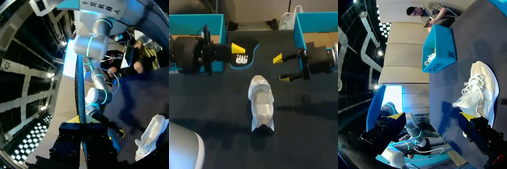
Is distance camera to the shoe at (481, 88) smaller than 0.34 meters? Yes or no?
Yes
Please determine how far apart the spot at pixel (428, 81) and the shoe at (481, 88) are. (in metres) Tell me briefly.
They're about 1.95 meters apart.
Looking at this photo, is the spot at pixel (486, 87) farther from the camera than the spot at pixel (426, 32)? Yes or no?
No
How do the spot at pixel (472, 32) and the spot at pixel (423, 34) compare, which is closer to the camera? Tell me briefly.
The spot at pixel (472, 32), I think.
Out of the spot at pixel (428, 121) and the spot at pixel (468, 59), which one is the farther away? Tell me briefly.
The spot at pixel (428, 121), it's more distant.
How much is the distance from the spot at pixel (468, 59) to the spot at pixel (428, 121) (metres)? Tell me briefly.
approx 2.24 meters
